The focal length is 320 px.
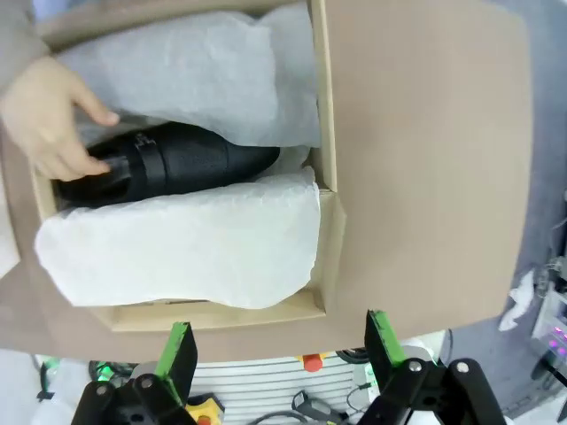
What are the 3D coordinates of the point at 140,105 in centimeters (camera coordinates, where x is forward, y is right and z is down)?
(28.2, -13.1, -11.4)

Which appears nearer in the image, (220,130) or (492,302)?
(220,130)

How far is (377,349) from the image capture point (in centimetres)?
11.4

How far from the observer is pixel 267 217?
27.3cm

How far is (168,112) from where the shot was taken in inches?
11.30

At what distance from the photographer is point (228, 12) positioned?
257 mm

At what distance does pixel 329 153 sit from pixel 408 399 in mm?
237

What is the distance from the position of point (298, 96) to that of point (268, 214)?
0.364ft

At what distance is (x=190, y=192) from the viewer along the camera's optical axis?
0.286 meters

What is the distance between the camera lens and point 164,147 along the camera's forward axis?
0.913 feet

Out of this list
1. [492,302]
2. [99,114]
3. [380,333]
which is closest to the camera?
[380,333]

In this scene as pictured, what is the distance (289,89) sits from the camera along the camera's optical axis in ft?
0.910

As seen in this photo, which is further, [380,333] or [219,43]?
[219,43]

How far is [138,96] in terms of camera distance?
0.915ft

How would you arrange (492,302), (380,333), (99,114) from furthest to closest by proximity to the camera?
1. (492,302)
2. (99,114)
3. (380,333)

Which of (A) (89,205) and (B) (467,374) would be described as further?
(A) (89,205)

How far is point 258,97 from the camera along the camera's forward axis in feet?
0.925

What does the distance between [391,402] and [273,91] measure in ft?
0.874

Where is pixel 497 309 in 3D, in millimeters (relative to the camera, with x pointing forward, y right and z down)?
(431, 366, 142)

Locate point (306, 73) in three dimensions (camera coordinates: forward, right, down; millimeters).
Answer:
(272, 28, -136)

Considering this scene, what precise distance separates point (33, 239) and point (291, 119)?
0.367 m

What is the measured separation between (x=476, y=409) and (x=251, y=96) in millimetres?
284

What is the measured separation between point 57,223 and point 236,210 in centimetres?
17.6
